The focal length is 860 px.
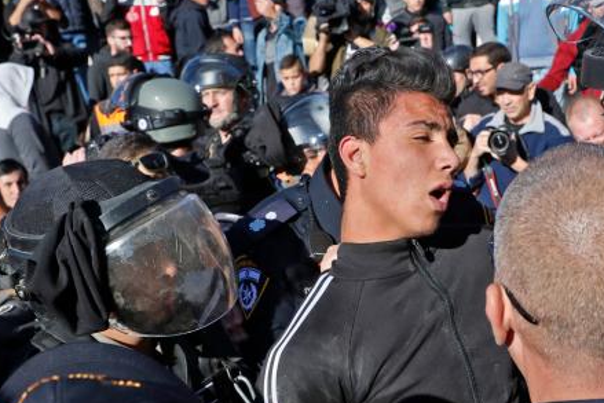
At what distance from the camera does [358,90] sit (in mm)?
3001

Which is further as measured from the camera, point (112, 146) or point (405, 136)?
point (112, 146)

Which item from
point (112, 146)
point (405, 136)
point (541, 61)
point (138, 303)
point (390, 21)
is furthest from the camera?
point (390, 21)

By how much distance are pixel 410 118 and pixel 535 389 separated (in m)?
1.37

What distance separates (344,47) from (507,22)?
1.89 m

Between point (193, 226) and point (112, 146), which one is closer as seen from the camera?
point (193, 226)

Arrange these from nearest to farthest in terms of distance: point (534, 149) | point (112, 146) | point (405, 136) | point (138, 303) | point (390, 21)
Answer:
point (138, 303) < point (405, 136) < point (112, 146) < point (534, 149) < point (390, 21)

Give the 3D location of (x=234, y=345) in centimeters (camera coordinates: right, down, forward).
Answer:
(-23, 51, 308)

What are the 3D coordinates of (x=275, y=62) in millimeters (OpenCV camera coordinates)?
(-306, -1722, 10843)

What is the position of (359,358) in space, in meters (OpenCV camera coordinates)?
(0.16, 0.44, 2.40)

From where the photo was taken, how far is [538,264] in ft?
5.31

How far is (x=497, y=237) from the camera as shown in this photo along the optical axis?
175cm

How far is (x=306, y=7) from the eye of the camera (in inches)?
466

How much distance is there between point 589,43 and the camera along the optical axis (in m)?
2.98

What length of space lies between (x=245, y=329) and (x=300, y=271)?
533 millimetres

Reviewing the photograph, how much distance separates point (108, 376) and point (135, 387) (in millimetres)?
49

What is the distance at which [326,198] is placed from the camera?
352cm

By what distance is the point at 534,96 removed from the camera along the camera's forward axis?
6924 mm

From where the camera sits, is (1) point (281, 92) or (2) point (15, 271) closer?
(2) point (15, 271)

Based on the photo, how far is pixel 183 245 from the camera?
221 centimetres

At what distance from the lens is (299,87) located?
8767 mm

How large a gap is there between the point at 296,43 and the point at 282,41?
0.17 meters

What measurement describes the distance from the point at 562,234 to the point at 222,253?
1080 millimetres
